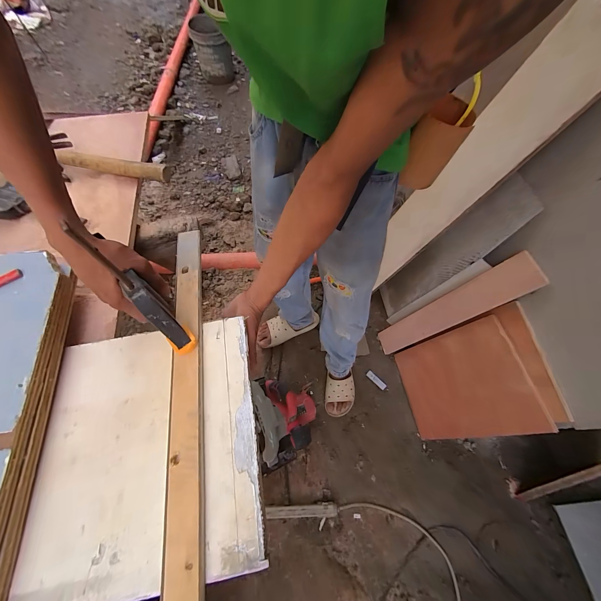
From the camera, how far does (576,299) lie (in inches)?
22.23

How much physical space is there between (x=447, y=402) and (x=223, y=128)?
207.8 centimetres

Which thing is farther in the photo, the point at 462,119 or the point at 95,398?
the point at 462,119

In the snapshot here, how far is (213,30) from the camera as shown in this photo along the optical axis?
1803 millimetres

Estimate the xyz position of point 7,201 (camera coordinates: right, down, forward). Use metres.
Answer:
(-0.581, -0.196, 0.507)

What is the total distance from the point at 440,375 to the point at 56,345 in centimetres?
95.6

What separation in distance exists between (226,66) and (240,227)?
1624 mm

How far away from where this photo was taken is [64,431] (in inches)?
13.15

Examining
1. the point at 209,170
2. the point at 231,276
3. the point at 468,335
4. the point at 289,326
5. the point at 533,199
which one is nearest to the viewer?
the point at 533,199

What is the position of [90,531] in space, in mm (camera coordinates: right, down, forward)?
(-239, 263, 291)

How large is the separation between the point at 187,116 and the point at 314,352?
6.128 feet

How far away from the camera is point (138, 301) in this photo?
0.316 m

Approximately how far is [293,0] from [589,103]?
731 millimetres

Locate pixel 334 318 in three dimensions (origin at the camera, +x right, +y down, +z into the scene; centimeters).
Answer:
(9.7, 5.2, 73.9)

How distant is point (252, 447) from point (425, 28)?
16.31 inches

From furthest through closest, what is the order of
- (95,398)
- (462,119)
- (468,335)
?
(468,335), (462,119), (95,398)

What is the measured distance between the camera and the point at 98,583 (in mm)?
272

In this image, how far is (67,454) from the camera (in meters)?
0.323

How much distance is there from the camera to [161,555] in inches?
10.72

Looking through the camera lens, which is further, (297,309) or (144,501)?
(297,309)

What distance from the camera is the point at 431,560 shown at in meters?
0.724

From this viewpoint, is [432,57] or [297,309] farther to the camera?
[297,309]

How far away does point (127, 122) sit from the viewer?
0.656 metres
